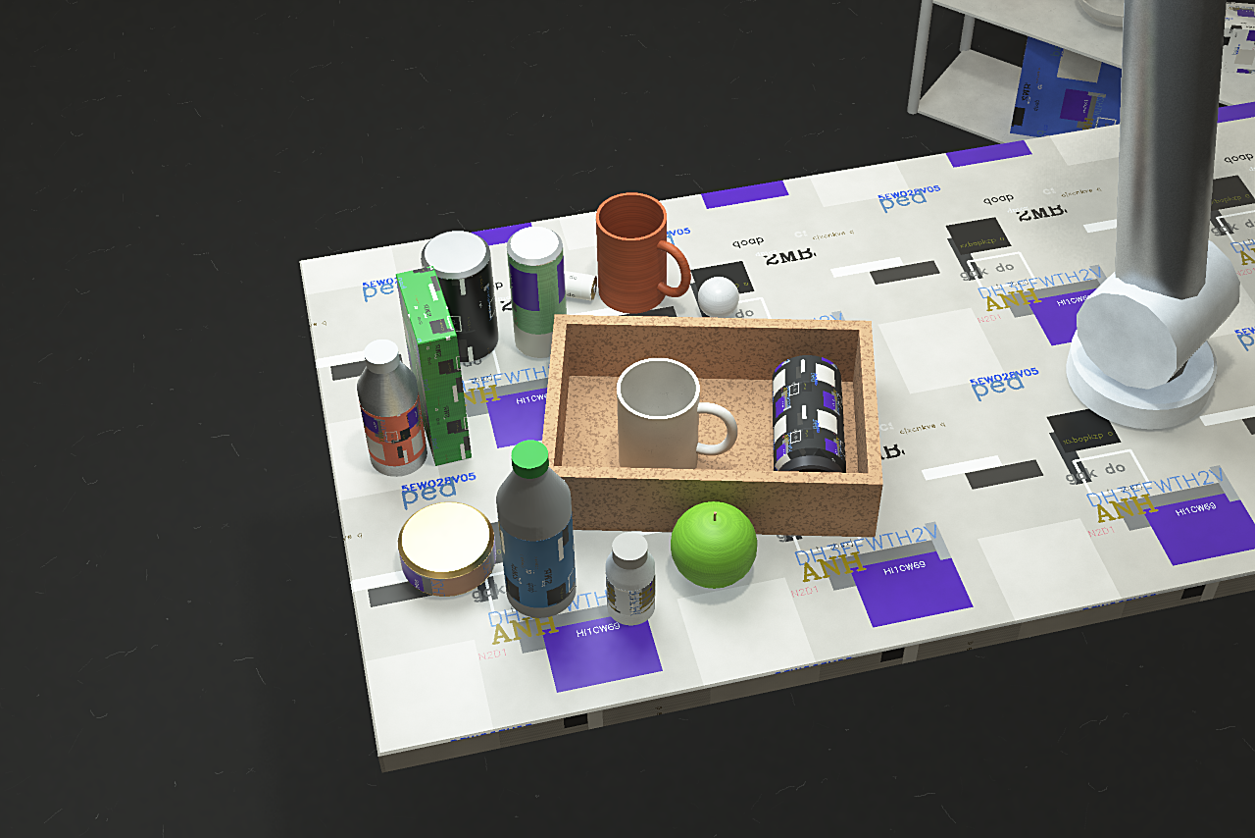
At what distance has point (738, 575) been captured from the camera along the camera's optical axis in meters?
1.509

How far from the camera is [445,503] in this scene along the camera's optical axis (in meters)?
1.564

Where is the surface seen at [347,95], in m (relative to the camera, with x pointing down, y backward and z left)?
(-0.555, -3.003, 0.481)

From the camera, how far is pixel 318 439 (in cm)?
248.4

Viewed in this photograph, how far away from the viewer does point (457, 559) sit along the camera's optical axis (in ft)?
4.994

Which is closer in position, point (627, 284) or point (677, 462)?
point (677, 462)

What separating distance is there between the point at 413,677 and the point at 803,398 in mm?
432

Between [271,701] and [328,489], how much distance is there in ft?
1.130

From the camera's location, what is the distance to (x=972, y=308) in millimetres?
1767

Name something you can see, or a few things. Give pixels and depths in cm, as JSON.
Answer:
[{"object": "bottle", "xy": [391, 411], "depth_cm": 156.4}, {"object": "mug", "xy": [638, 259], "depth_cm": 171.4}]

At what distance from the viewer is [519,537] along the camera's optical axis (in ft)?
4.727

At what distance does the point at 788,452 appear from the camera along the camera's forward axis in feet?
5.130

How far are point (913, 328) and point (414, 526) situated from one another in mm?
549

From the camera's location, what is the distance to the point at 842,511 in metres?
1.551

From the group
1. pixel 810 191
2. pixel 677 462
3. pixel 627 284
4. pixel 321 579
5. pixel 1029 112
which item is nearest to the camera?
pixel 677 462

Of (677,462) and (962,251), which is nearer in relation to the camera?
(677,462)

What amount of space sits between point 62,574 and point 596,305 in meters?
0.966

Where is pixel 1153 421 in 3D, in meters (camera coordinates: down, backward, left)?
(0.002, -1.644, -0.494)
